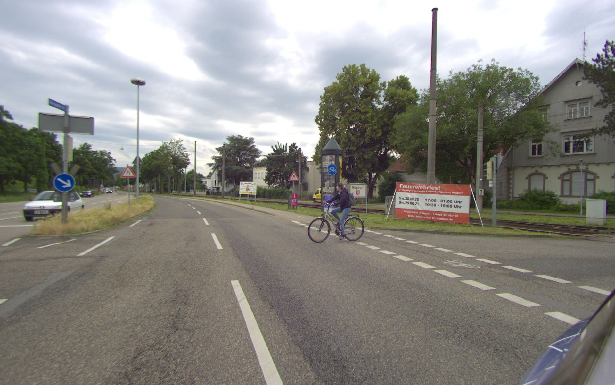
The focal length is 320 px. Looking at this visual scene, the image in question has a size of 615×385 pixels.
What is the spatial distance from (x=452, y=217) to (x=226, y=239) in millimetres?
10871

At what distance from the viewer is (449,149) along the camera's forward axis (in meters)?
36.8

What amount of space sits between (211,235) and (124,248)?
2.75 m

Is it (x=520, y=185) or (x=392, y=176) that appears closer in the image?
(x=520, y=185)

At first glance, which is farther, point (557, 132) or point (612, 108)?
point (557, 132)

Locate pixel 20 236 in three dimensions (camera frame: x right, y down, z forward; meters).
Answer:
(-8.77, 1.41, 9.87)

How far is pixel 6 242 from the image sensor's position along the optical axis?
8754 mm

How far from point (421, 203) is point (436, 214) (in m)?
0.86

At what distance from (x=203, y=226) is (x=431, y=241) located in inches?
338

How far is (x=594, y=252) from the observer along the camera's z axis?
8384 millimetres

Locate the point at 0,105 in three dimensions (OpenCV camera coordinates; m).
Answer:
(-41.57, -10.96, 43.57)

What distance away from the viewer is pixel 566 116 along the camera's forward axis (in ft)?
110

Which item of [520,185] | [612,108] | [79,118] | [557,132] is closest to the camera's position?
[79,118]

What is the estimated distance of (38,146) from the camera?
47406 mm

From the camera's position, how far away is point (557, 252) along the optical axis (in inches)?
312

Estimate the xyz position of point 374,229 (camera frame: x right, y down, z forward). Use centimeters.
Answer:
(278, 154, 1240)

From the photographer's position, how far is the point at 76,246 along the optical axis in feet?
26.8

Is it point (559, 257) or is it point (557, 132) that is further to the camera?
point (557, 132)

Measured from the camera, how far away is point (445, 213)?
1526cm

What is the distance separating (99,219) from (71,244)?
4.03m

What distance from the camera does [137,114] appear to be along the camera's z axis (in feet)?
85.4

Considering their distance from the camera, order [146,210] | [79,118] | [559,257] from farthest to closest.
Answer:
1. [146,210]
2. [79,118]
3. [559,257]

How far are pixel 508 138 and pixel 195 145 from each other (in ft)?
175
